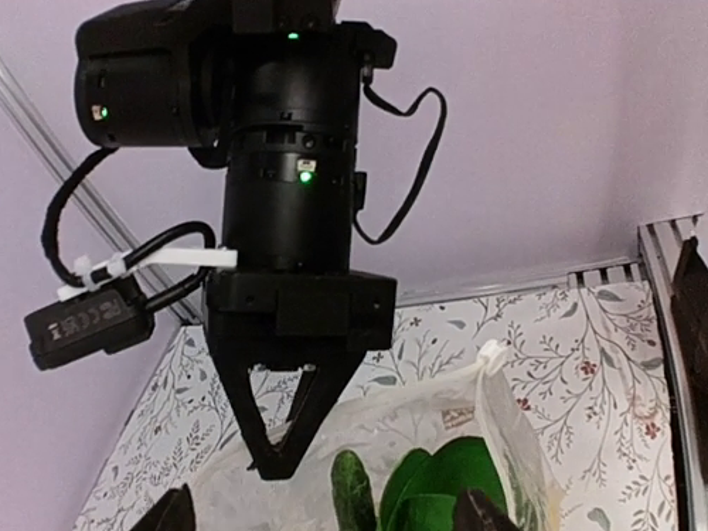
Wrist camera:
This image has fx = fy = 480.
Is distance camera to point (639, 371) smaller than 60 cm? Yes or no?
Yes
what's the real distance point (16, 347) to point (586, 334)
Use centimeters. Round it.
70
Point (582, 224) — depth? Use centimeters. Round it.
54
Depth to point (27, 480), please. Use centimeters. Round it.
50
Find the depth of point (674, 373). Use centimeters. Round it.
38
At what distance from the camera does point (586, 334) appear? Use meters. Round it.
0.45
